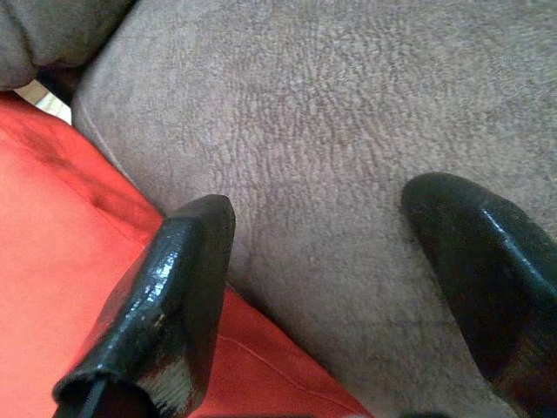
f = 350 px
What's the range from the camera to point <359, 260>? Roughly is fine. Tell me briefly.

11 centimeters or so.

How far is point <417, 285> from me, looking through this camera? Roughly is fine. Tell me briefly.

Its depth is about 10 centimeters.

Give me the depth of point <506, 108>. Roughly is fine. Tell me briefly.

About 10 centimeters from the camera.

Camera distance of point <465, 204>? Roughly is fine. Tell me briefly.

Roughly 7 centimeters.

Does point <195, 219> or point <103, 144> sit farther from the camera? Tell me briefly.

Probably point <103, 144>.

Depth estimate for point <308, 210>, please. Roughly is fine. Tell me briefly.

Roughly 12 centimeters.

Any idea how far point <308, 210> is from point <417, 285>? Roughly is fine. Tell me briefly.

4 centimeters or so.

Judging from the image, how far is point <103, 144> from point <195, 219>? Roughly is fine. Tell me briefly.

About 16 centimeters apart.

